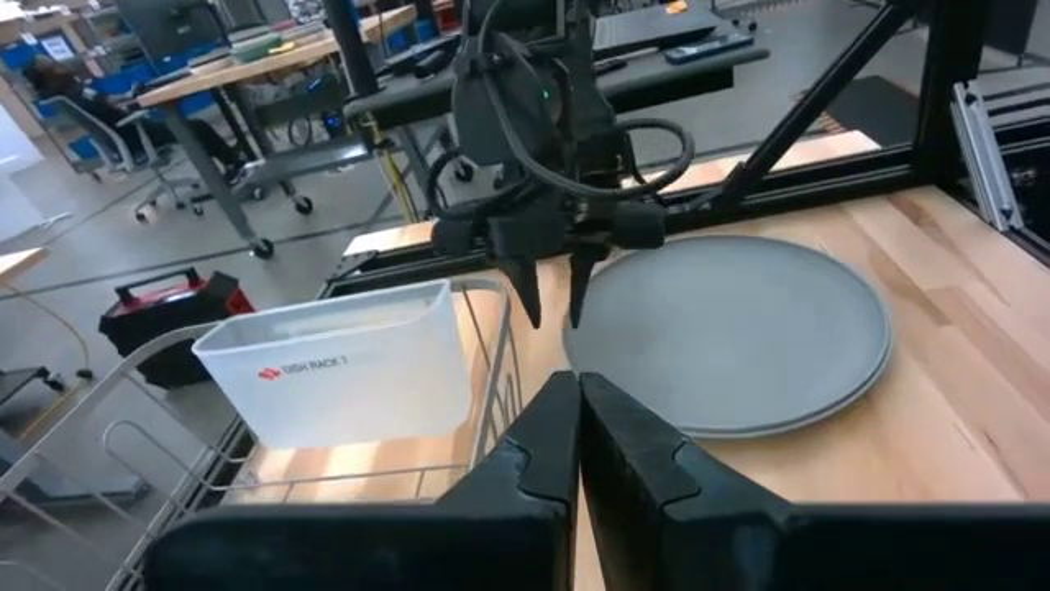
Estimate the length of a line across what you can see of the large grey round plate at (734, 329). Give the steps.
True size ≈ 27.2 cm
Edge pixels: (565, 337), (891, 337)
Size in the image = 891 − 565 = 326 px
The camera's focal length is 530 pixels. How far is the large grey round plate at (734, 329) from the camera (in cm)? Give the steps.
Distance from the camera = focal length × true size / size in the image = 530 × 27.2 / 326 = 44.2 cm
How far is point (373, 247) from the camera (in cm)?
80.5
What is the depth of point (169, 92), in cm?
248.6
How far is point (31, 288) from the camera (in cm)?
356.6
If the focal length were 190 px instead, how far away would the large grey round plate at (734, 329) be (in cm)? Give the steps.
Distance from the camera = focal length × true size / size in the image = 190 × 27.2 / 326 = 15.9 cm
